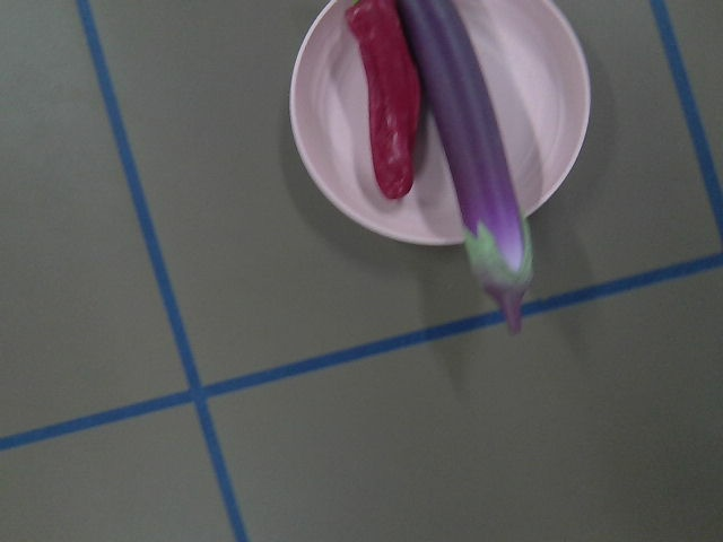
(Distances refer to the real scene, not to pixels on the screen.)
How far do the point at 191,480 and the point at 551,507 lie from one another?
0.272 metres

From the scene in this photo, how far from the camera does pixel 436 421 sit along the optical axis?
38.9 cm

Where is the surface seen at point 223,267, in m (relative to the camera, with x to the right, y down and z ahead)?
(-0.105, -0.005, 0.397)

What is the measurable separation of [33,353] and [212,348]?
144 millimetres

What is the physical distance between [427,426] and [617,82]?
11.16 inches

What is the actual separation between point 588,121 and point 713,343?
0.183 m

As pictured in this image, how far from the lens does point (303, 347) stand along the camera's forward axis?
15.53 inches

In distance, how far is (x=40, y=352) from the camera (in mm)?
409

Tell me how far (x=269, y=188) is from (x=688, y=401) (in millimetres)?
342

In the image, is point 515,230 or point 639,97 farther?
point 639,97

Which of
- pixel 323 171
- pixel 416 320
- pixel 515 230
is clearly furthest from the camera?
pixel 416 320

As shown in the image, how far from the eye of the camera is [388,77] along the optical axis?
1.144 ft

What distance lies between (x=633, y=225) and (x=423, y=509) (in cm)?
25.9

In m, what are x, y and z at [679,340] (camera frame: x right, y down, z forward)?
(0.228, 0.048, 0.375)

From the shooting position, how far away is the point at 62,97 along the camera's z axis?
15.83 inches

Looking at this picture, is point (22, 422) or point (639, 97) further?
point (22, 422)

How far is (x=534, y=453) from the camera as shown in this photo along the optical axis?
0.385 meters

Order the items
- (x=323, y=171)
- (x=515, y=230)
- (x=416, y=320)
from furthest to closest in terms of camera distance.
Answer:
(x=416, y=320) > (x=323, y=171) > (x=515, y=230)

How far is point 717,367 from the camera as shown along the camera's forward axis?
0.374 meters

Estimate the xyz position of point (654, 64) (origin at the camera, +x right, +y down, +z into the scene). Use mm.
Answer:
(208, -148, 371)

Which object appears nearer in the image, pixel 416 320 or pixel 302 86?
pixel 302 86

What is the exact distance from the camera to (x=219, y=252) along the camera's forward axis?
39.7 centimetres

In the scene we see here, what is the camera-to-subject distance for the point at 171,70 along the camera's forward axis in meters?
0.396
